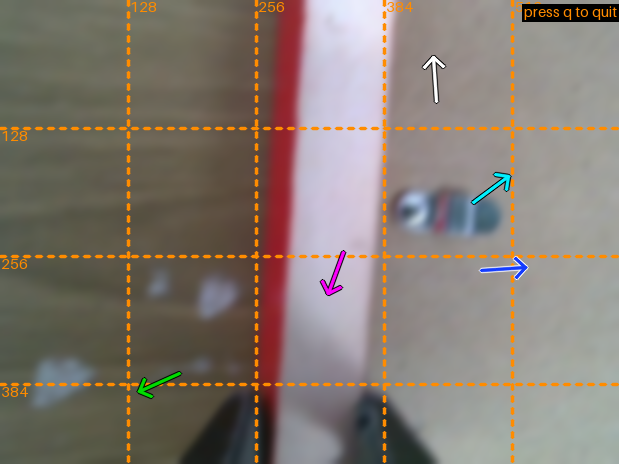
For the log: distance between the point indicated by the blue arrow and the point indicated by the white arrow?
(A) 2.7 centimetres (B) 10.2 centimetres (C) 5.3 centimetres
C
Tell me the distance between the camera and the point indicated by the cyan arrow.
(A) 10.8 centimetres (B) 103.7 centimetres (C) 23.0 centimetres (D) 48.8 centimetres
A
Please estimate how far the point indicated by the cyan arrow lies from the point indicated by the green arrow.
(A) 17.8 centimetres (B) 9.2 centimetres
B
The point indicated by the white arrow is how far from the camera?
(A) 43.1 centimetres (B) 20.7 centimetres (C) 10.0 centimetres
C
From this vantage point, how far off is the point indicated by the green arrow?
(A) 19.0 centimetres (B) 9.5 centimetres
B
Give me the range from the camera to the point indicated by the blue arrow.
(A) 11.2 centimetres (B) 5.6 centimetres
A
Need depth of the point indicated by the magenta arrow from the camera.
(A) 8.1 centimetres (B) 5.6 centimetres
A
